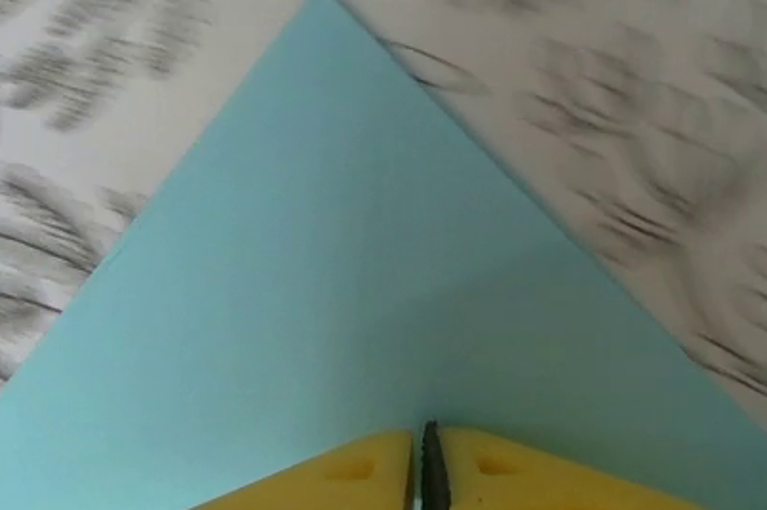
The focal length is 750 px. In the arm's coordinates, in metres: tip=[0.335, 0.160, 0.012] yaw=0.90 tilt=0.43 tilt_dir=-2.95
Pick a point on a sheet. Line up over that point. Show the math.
Sheet: pixel (358, 295)
Going straight down, the gripper lands at: (429, 458)
Offset right in the image ~ -0.009 m
Offset up in the image ~ 0.021 m
Image right, in the arm's axes = (cos(yaw), sin(yaw)) = (cos(0.90), sin(0.90)) = (0.622, 0.783)
Image up, in the arm's axes = (-sin(yaw), cos(yaw)) = (-0.783, 0.622)
Move = offset right * image right + offset up * image up = -0.009 * (0.622, 0.783) + 0.021 * (-0.783, 0.622) = (-0.022, 0.006) m
Target = tip + move = (0.335, 0.160) + (-0.022, 0.006) = (0.313, 0.166) m
Length of the move = sqrt((-0.022)**2 + 0.006**2) = 0.023 m
Lined up to begin with (within 0.02 m)? 0.023 >= 0.02, so no
